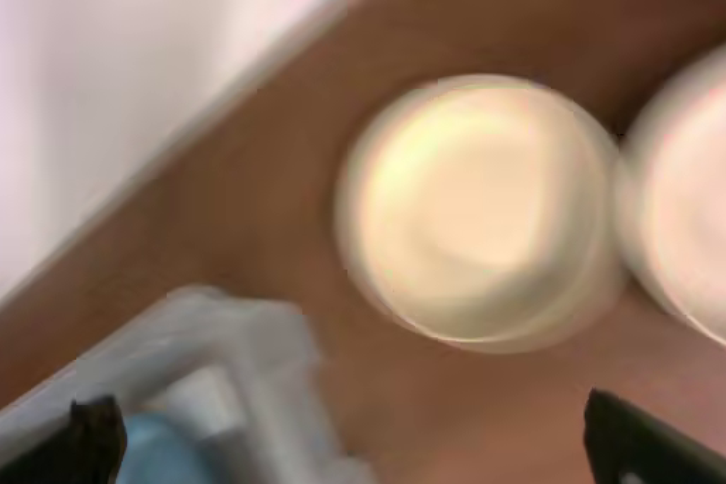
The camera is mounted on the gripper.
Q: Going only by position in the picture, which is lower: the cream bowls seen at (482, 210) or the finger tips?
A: The finger tips are lower in the picture.
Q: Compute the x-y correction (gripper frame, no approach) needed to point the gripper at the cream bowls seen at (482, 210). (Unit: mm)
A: You'd move 118 mm to the right and 62 mm down.
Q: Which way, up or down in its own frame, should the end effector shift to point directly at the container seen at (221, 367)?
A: To aim directly at the container seen at (221, 367), the end effector must shift, in its own frame, down.
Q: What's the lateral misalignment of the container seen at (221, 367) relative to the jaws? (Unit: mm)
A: Best guess: 139 mm to the left.
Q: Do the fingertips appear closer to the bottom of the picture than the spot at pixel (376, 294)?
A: Yes.
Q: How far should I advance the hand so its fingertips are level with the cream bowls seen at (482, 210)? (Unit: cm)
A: Around 30.3 cm to go.
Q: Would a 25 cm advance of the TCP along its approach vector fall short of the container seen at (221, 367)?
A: yes
